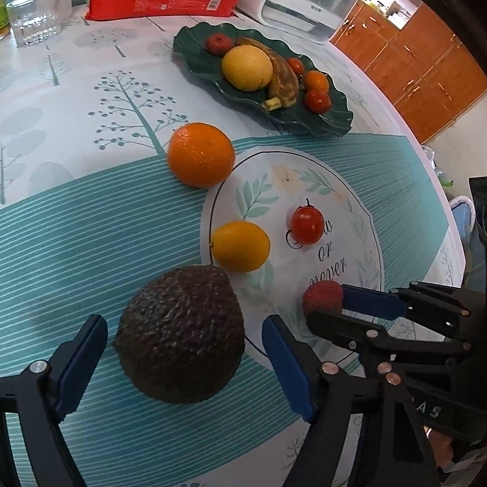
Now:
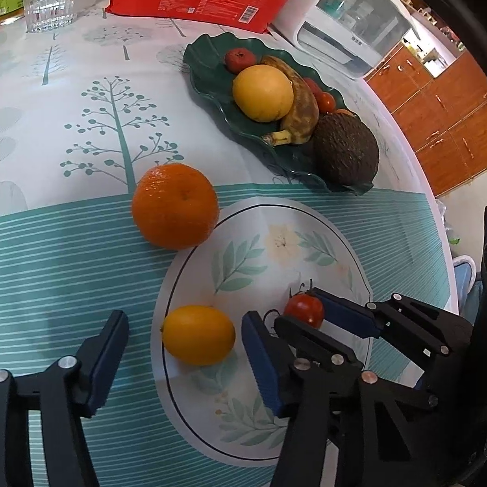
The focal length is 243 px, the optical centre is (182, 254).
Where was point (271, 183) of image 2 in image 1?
[266, 136]
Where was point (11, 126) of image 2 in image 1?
[37, 121]
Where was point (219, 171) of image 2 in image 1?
[223, 131]
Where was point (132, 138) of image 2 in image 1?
[149, 115]
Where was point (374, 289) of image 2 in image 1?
[372, 213]
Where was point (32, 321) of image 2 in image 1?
[95, 267]
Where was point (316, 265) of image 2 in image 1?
[317, 194]
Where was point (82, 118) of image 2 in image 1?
[101, 106]
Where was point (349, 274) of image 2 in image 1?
[347, 201]
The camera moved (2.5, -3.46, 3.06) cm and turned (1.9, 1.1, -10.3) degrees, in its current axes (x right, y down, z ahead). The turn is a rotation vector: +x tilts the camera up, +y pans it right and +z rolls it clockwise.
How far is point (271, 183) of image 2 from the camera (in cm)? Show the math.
In image 1: (266, 136)
Lens distortion: too large to triangulate
Depth ≈ 17.6 cm
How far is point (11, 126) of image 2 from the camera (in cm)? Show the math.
In image 1: (37, 121)
Lens distortion: too large to triangulate
Depth ≈ 13.6 cm
